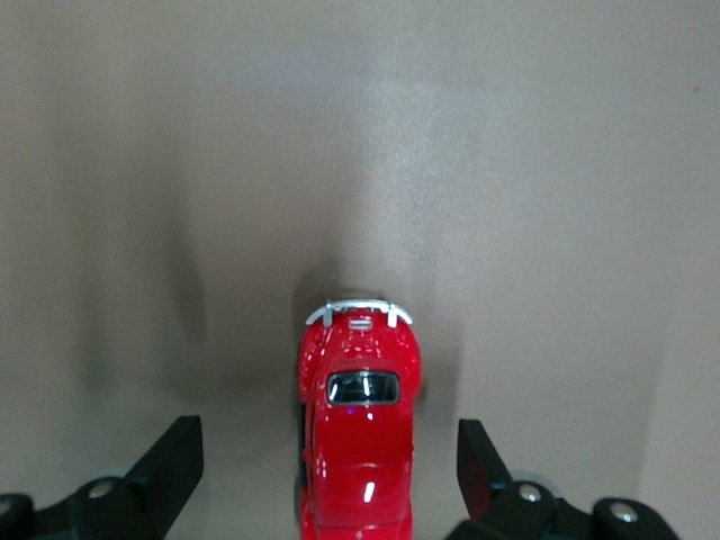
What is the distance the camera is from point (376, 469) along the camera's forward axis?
0.145m

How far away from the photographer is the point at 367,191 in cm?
16.4

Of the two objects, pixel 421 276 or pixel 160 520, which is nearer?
pixel 160 520

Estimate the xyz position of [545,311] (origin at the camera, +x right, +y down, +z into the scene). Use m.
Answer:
(0.075, 0.016, 0.180)

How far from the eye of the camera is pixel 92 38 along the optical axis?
14.6 centimetres

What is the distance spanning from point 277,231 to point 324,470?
3.40 inches

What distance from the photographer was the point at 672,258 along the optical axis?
0.591 ft

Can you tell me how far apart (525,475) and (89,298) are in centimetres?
19.7

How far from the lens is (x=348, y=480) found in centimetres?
14.5

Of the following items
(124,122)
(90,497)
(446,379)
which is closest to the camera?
(90,497)

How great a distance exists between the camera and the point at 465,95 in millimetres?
160

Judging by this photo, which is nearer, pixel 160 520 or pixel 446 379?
pixel 160 520

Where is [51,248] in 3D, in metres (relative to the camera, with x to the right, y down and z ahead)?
(-0.114, -0.009, 0.158)

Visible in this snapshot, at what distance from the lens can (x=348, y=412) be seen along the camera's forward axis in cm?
14.4

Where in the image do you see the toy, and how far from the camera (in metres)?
(357, 433), 0.144 metres

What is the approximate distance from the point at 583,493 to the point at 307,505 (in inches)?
5.05

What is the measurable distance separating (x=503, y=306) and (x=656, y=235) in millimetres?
70

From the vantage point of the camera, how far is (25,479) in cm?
17.4
